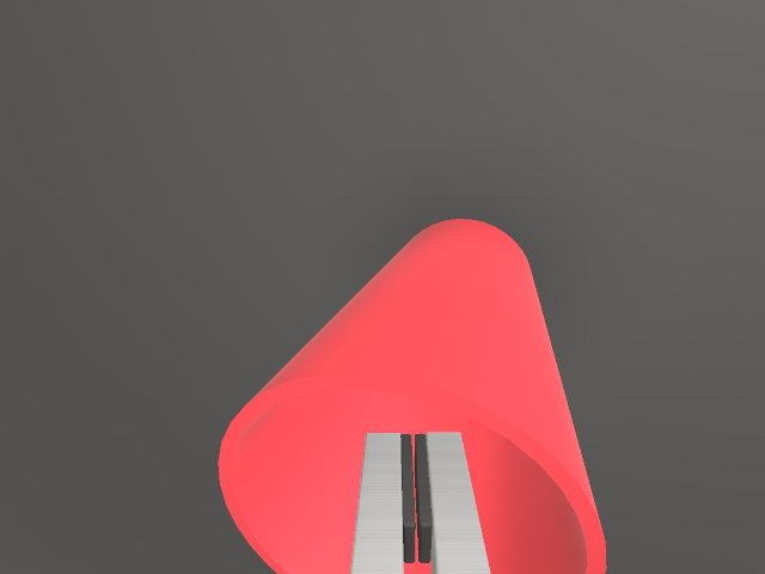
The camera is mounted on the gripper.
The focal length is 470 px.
> How far apart sideways are the gripper tips and the cup, and in what direction? Use a full sentence.
I need to move sideways to line up with the cup, and the move is 0.3 centimetres right.
> The spot at 403,219 and the spot at 334,492, which one is more close to the robot fingers? Use a full sentence.
Looking at the spot at 403,219 and the spot at 334,492, the one closer to the robot's fingers is the spot at 334,492.
> Determine whether the spot at 153,331 is within 50 centimetres of the end-effector fingertips. Write 1 for yes and 0 for no.
1
